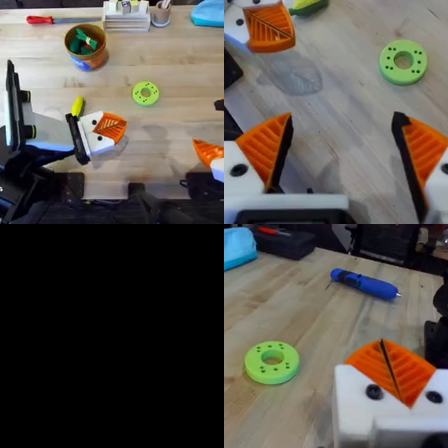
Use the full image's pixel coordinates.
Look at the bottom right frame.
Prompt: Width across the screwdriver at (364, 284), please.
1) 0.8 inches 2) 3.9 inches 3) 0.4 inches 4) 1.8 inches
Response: 4

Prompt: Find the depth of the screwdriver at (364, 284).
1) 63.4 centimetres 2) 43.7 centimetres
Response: 1

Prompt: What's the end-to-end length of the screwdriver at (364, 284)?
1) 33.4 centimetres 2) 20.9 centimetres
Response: 2

